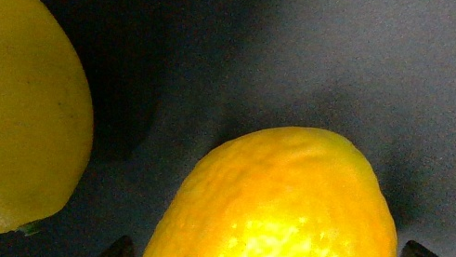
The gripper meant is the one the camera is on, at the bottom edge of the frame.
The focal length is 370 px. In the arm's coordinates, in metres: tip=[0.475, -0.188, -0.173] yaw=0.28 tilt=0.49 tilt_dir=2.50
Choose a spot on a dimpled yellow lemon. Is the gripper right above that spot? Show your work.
Dimpled yellow lemon: pixel (265, 222)
Spot straight below the gripper: (266, 252)
Offset right in the picture ~ 0.006 m
Offset up in the picture ~ 0.017 m
Picture right, in the arm's axes = (cos(yaw), sin(yaw)) = (cos(0.28), sin(0.28)) = (0.961, 0.276)
Picture up, in the arm's axes = (-sin(yaw), cos(yaw)) = (-0.276, 0.961)
Move = offset right * picture right + offset up * picture up = 0.006 * (0.961, 0.276) + 0.017 * (-0.276, 0.961) = (0.001, 0.018) m
Goal = tip + move = (0.475, -0.188) + (0.001, 0.018) = (0.476, -0.170) m
Length of the move = sqrt(0.001**2 + 0.018**2) = 0.018 m
Lined up (within 0.02 m)? 0.018 < 0.02, so yes
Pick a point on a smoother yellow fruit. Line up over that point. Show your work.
Smoother yellow fruit: pixel (5, 100)
Spot straight below the gripper: (266, 252)
Offset right in the picture ~ -0.054 m
Offset up in the picture ~ 0.039 m
Picture right, in the arm's axes = (cos(yaw), sin(yaw)) = (cos(0.28), sin(0.28)) = (0.961, 0.276)
Picture up, in the arm's axes = (-sin(yaw), cos(yaw)) = (-0.276, 0.961)
Move = offset right * picture right + offset up * picture up = -0.054 * (0.961, 0.276) + 0.039 * (-0.276, 0.961) = (-0.063, 0.023) m
Goal = tip + move = (0.475, -0.188) + (-0.063, 0.023) = (0.412, -0.165) m
Length of the move = sqrt((-0.063)**2 + 0.023**2) = 0.067 m
Already lined up (within 0.02 m)? 0.067 >= 0.02, so no
